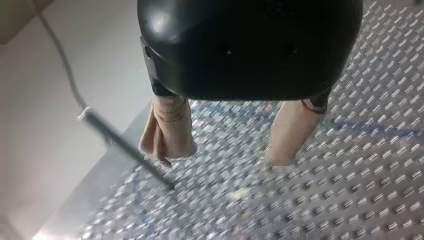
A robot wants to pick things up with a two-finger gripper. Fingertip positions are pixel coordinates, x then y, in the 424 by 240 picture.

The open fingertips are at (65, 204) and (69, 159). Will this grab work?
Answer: No

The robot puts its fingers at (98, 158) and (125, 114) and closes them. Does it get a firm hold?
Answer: Yes

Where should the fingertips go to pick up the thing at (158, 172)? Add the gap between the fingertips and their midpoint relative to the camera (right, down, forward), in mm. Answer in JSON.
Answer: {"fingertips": [[99, 150], [113, 120]], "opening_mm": 32, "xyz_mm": [-100, 5, 280]}

